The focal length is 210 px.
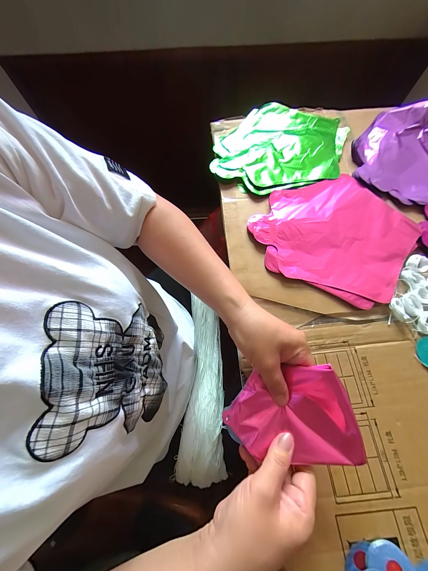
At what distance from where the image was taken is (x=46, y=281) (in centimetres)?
16.6

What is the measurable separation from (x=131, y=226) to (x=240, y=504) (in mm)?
302

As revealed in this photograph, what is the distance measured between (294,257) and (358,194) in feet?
0.619

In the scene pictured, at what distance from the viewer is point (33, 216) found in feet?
0.557

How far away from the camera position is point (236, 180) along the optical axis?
0.409m

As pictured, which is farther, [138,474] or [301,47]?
[301,47]

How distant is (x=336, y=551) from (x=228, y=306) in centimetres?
28.3

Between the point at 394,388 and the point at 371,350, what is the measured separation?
0.050m

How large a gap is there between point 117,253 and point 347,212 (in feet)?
1.260

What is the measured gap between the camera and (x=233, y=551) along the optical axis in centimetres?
16.6

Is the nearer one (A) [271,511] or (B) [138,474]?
(A) [271,511]

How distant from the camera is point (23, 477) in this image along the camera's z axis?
137 millimetres

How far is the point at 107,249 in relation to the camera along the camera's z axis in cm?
25.7

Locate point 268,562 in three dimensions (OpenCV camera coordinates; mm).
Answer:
(42, 212, 163)

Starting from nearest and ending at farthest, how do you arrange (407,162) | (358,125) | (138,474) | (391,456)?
(391,456)
(138,474)
(407,162)
(358,125)

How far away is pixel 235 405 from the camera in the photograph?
252mm

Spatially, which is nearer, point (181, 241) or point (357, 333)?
point (181, 241)

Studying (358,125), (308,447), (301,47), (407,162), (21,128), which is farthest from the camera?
(301,47)

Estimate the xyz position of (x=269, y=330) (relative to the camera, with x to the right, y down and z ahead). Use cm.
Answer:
(5.8, 4.8, 22.4)

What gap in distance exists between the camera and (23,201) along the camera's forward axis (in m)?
0.165

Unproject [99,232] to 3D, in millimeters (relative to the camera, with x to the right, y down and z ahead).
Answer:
(-128, -59, 238)

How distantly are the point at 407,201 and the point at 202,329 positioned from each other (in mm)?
470

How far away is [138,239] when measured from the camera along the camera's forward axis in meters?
0.304
